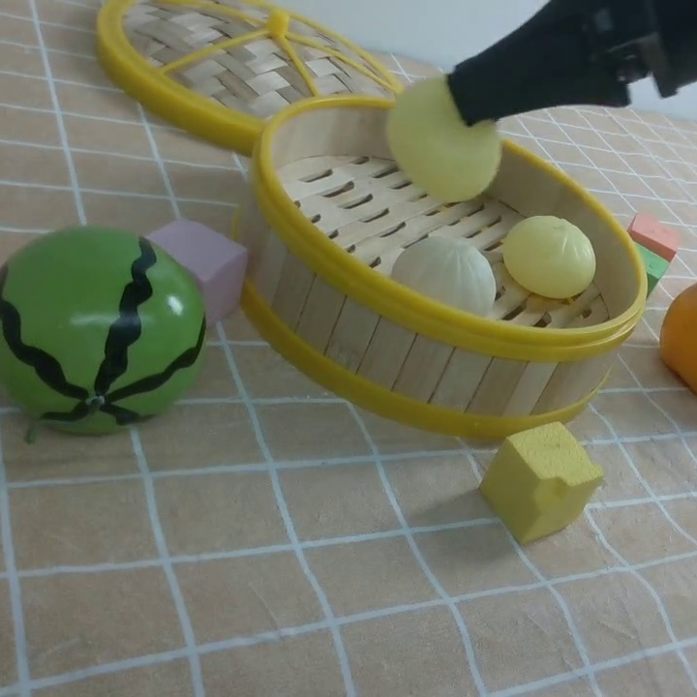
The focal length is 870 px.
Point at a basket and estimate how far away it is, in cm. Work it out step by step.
Position in the image: (470, 376)
Edges: (241, 208), (622, 340)
Apparent span = √((622 − 241)² + (340 − 208)²) = 403 px
True span ≈ 19.7 cm
Distance = focal length × true span ÷ apparent span = 870 × 19.7 ÷ 403 = 42.5 cm
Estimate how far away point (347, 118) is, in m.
0.516
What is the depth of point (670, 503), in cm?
44.2
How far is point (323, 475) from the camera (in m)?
0.365
